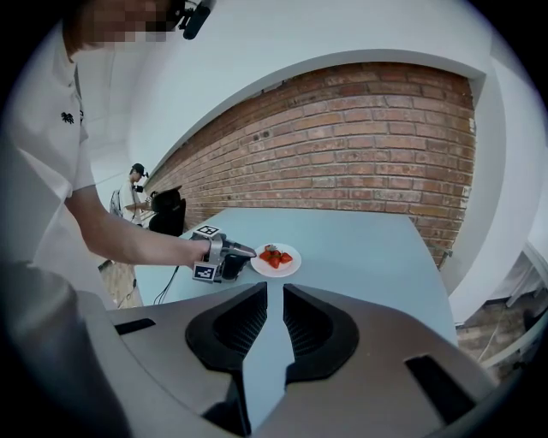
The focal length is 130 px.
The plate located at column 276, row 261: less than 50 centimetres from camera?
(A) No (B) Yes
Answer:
B
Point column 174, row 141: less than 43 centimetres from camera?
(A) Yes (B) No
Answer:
B
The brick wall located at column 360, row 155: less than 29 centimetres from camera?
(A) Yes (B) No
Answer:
B
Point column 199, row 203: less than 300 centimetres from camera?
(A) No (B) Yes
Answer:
B
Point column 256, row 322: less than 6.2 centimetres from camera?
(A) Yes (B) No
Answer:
B
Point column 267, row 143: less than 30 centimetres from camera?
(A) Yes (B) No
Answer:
B
